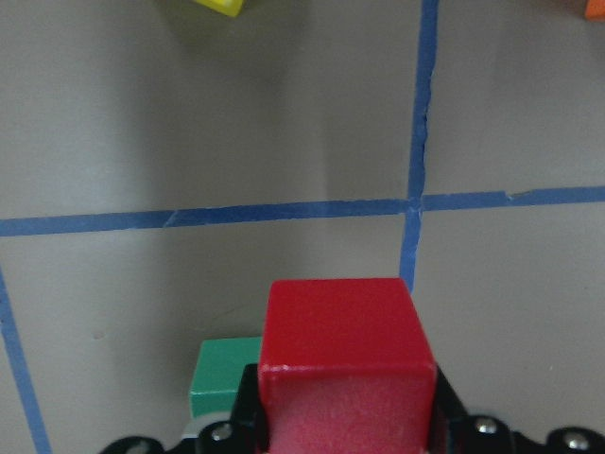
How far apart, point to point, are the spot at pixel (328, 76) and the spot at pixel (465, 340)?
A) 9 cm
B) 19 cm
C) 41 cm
B)

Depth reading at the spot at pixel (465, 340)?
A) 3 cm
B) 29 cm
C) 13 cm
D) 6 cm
B)

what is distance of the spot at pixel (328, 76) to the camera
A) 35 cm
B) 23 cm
B)

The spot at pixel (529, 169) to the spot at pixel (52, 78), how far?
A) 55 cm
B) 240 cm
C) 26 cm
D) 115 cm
C)

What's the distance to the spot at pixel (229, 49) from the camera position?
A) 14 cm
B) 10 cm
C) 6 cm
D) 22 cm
D)

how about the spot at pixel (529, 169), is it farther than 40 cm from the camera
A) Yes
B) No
B)

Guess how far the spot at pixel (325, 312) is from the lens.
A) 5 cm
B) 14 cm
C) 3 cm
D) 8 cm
B)

